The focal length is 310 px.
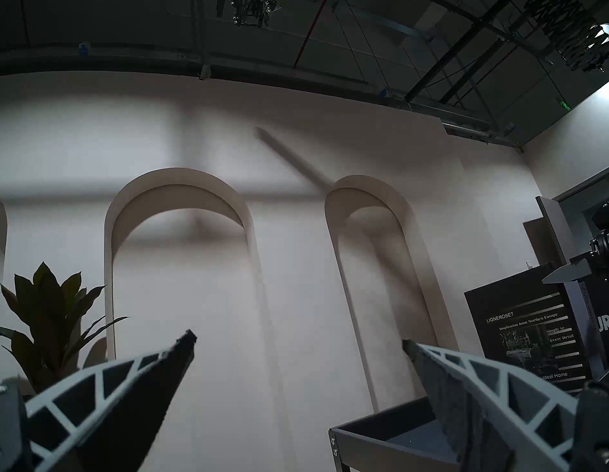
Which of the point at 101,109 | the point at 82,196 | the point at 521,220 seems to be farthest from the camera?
the point at 521,220

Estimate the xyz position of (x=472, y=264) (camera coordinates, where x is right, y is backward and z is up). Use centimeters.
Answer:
(134.7, -240.6, -21.2)

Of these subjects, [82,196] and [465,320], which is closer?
[82,196]

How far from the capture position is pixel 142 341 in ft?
5.033

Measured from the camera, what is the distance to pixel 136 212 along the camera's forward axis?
71.24 inches

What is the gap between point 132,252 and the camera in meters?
1.704

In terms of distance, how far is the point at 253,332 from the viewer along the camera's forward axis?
5.762ft

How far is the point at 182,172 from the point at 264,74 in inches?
43.23

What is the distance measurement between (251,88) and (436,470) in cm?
249.1

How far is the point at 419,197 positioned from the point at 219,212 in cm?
156.1

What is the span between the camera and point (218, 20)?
11.483 ft

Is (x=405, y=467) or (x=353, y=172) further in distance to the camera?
(x=353, y=172)

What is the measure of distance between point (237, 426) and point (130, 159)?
5.201ft

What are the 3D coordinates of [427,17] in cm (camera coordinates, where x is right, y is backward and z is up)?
(167.6, -401.0, 302.2)

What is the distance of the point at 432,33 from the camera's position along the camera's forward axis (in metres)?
4.288

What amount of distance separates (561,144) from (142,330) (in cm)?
482.6

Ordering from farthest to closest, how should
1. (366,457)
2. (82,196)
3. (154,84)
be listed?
(154,84) > (82,196) > (366,457)

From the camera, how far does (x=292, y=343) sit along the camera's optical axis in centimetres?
162.7

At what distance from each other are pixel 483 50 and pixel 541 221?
104.93 inches

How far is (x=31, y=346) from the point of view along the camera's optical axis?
985mm

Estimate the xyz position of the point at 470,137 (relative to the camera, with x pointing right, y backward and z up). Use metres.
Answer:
(2.001, -3.660, 1.205)

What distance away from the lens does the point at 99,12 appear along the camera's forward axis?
115.29 inches

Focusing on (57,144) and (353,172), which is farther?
(353,172)
